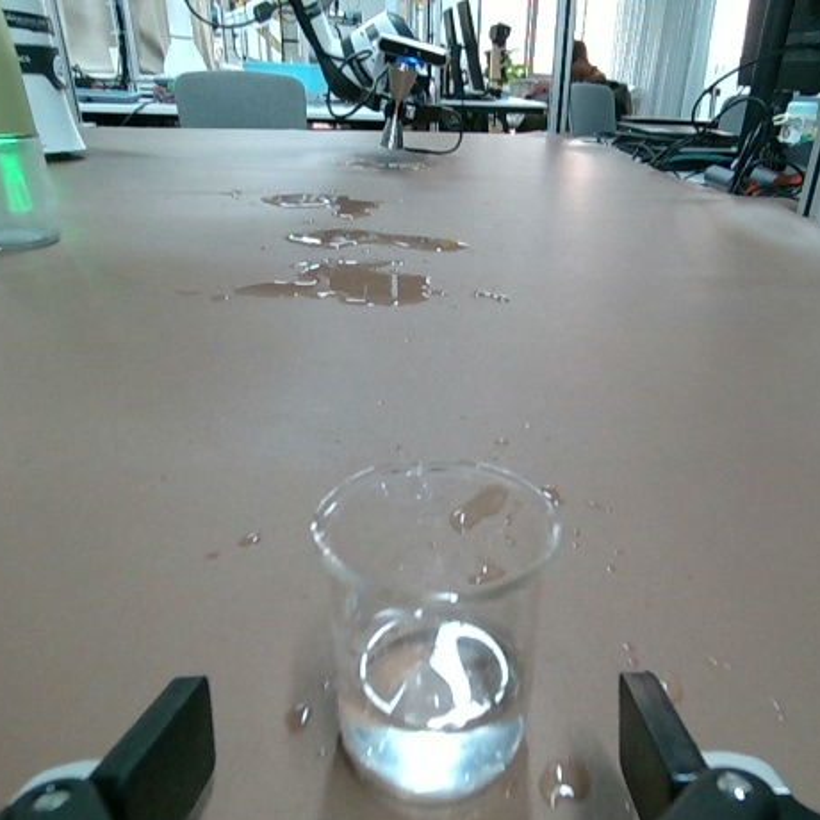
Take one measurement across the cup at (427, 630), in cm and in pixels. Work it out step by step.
Real size ≈ 6.0 cm
Opposite edges: (335, 644), (536, 615)
Apparent size = √((536 - 335)² + (644 - 615)²) = 203 px
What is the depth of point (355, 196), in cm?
83.8
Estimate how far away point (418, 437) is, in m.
0.30
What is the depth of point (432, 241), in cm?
63.7
